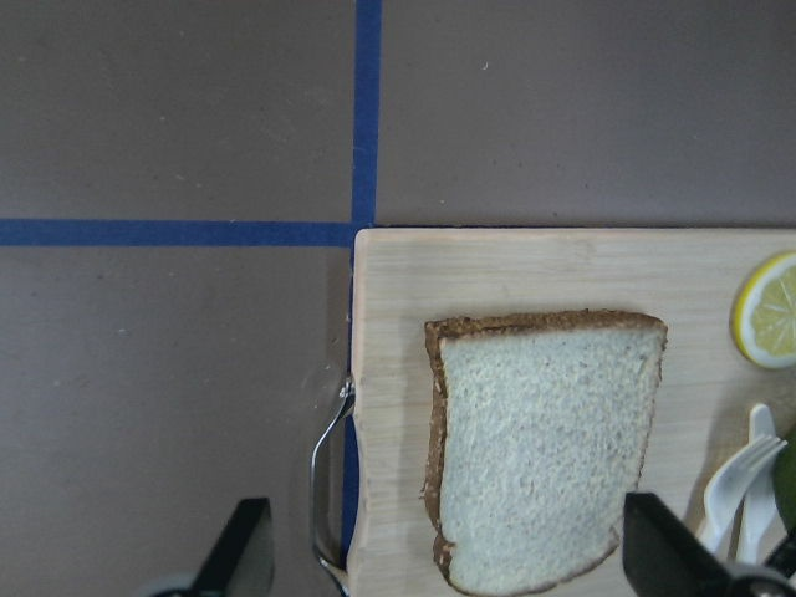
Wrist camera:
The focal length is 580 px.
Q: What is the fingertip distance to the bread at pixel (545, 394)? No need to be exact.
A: Approx. 10 centimeters.
